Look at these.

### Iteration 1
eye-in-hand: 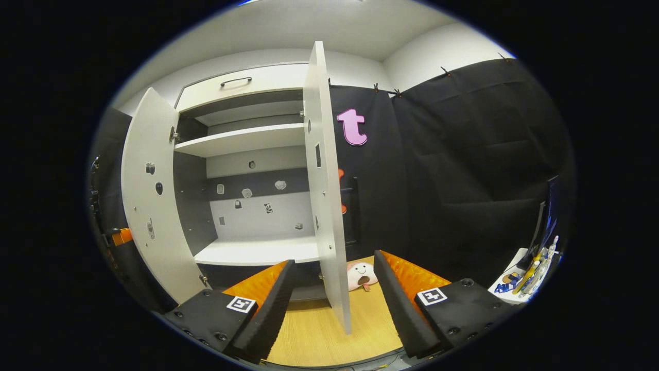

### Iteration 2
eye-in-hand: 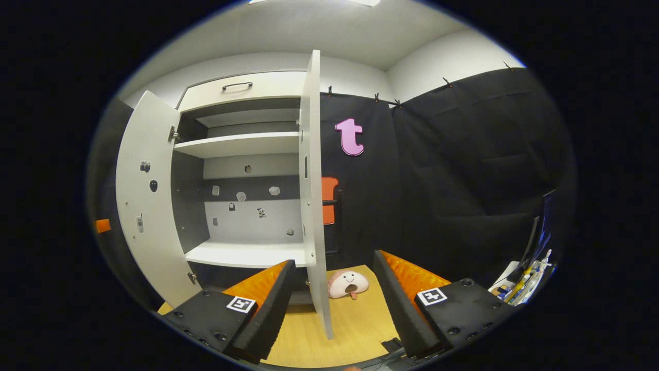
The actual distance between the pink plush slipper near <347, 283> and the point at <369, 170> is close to 84.2 cm.
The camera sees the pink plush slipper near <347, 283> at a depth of 70.6 cm.
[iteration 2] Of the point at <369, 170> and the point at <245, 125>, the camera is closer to the point at <245, 125>.
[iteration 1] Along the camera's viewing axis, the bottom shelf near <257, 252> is 56.8 cm out.
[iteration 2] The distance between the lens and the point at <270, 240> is 75.2 cm.
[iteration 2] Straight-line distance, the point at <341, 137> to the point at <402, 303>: 111.4 cm.
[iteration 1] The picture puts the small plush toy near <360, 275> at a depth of 71.9 cm.
